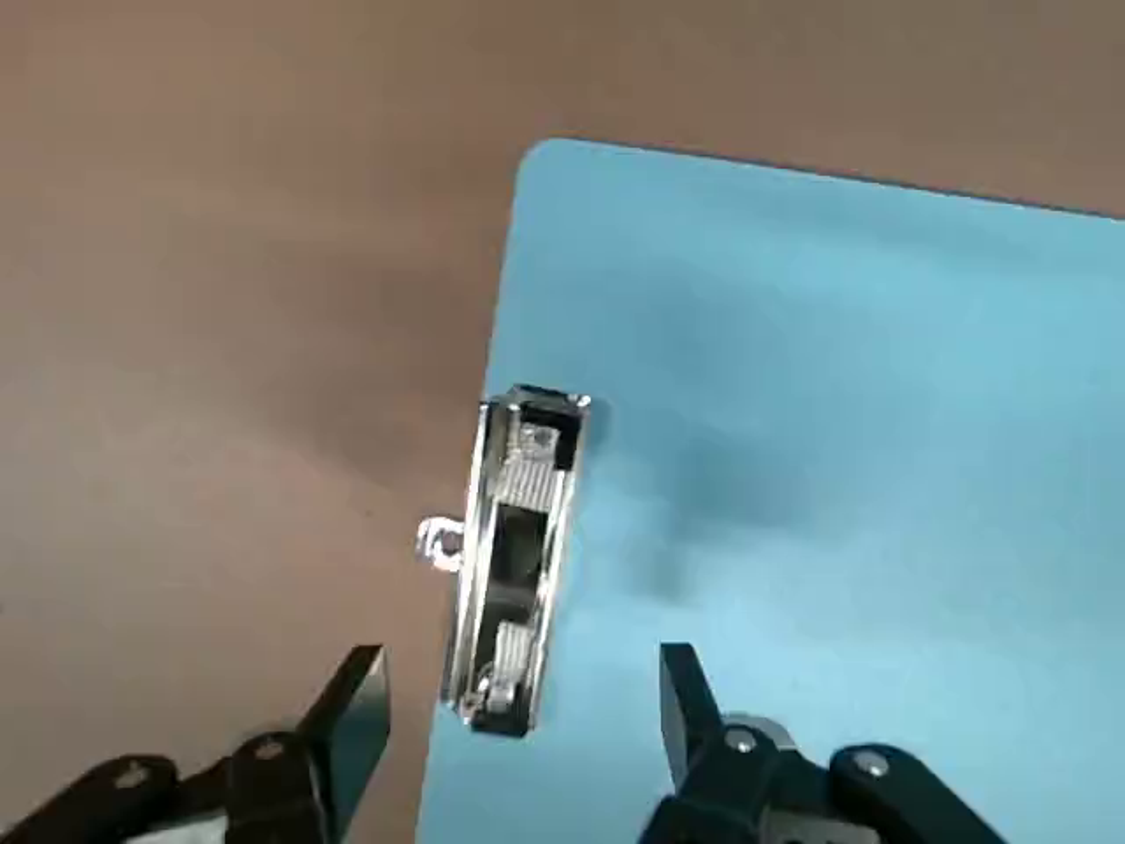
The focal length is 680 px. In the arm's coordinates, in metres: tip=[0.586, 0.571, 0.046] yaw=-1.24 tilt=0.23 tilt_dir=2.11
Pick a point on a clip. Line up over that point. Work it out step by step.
Clip: at (512, 560)
Spot straight below the gripper: (552, 619)
Offset right in the picture ≈ -0.010 m
Offset up in the picture ≈ 0.016 m
Picture right, in the arm's axes = (cos(yaw), sin(yaw)) = (cos(-1.24), sin(-1.24)) = (0.325, -0.946)
Picture up, in the arm's axes = (-sin(yaw), cos(yaw)) = (0.946, 0.325)
Move = offset right × picture right + offset up × picture up = -0.010 × (0.325, -0.946) + 0.016 × (0.946, 0.325) = (0.012, 0.015) m
New position = tip + move = (0.586, 0.571) + (0.012, 0.015) = (0.598, 0.586) m
Length of the move = √(0.012² + 0.015²) = 0.019 m
Lined up already (within 0.02 m)? 0.019 < 0.02, so yes
